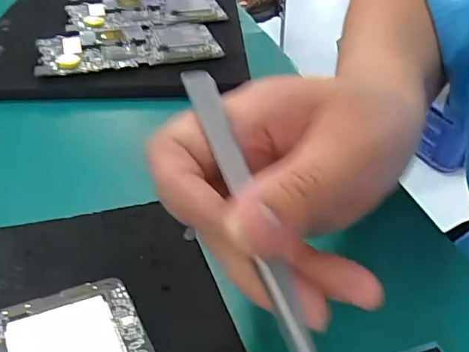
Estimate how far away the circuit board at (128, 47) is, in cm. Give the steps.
Endpoints: (37, 59), (216, 39)
Actual size: about 15.8 cm
Size in the image = sqrt((216 - 37)^2 + (59 - 39)^2) = 180 px
Focal length: about 460 px
Depth = focal length * actual size / size in the image = 460 * 15.8 / 180 = 40.4 cm
